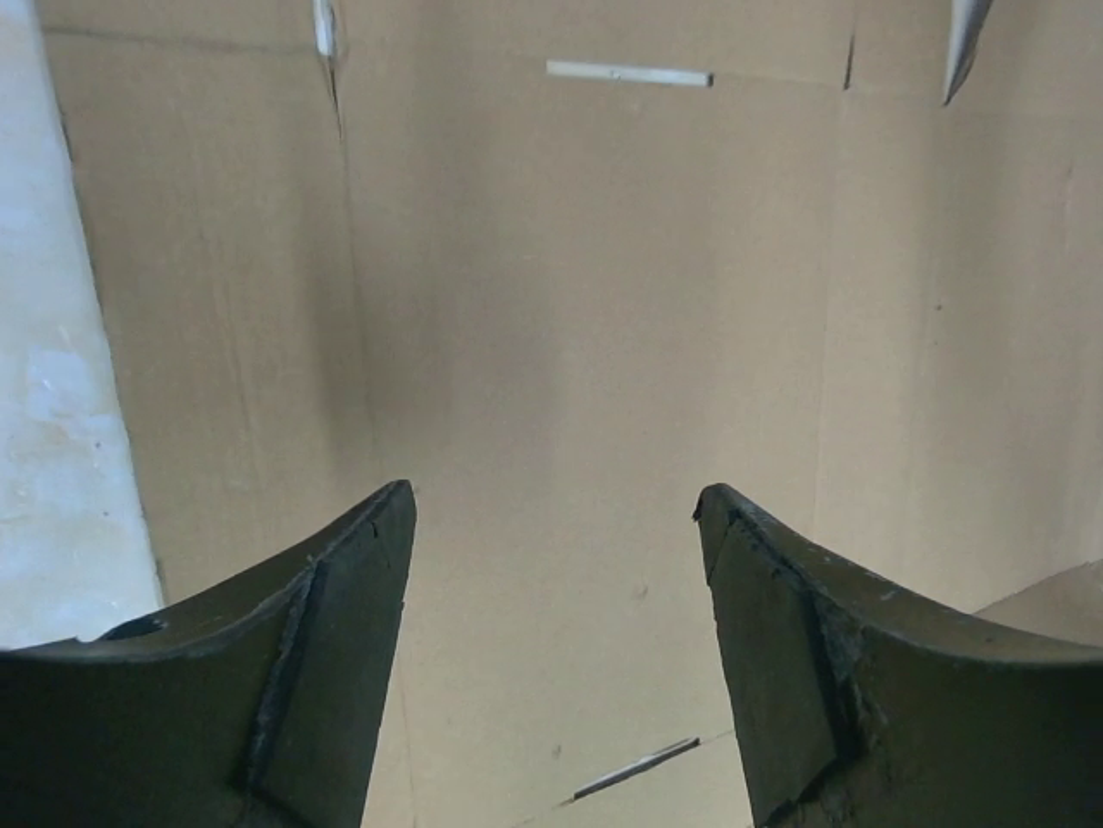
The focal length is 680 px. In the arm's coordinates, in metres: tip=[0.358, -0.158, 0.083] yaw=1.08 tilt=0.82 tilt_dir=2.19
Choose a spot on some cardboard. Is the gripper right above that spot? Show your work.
Cardboard: at (554, 301)
Going straight down, the gripper lands at: (472, 446)
Offset right in the picture ≈ 0.026 m
Offset up in the picture ≈ 0.045 m
Picture right, in the arm's axes = (cos(yaw), sin(yaw)) = (cos(1.08), sin(1.08)) = (0.471, 0.882)
Picture up, in the arm's axes = (-sin(yaw), cos(yaw)) = (-0.882, 0.471)
Move = offset right × picture right + offset up × picture up = 0.026 × (0.471, 0.882) + 0.045 × (-0.882, 0.471) = (-0.027, 0.044) m
Goal = tip + move = (0.358, -0.158) + (-0.027, 0.044) = (0.331, -0.114) m
Distance to move = √((-0.027)² + 0.044²) = 0.052 m
Lined up (within 0.02 m)? 0.052 ≥ 0.02, so no
